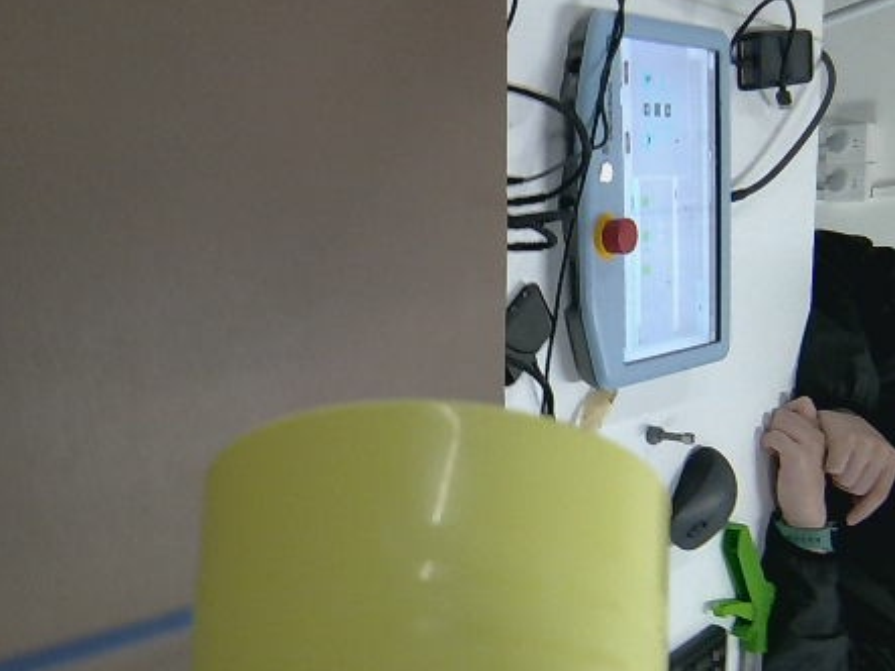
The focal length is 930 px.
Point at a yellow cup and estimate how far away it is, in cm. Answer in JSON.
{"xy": [429, 619], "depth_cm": 10.5}
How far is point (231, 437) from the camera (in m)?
0.451
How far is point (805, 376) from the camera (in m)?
0.995
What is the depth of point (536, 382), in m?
0.711
